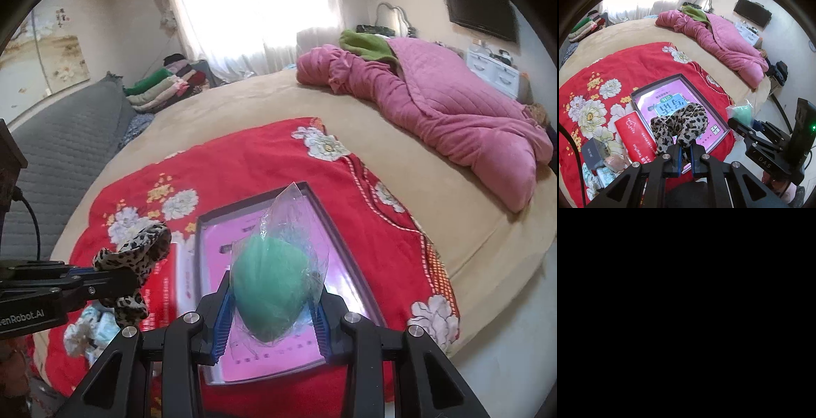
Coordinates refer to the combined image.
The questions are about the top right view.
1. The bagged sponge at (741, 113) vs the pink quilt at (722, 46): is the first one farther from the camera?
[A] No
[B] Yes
A
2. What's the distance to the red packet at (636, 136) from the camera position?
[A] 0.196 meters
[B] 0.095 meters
A
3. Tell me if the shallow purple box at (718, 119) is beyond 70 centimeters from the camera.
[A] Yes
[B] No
B
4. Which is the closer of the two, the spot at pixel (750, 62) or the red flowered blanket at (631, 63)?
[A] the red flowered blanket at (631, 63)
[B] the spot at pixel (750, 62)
A
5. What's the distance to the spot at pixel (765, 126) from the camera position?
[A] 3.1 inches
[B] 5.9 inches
B
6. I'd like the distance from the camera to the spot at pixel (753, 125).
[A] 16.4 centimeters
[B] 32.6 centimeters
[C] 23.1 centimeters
A
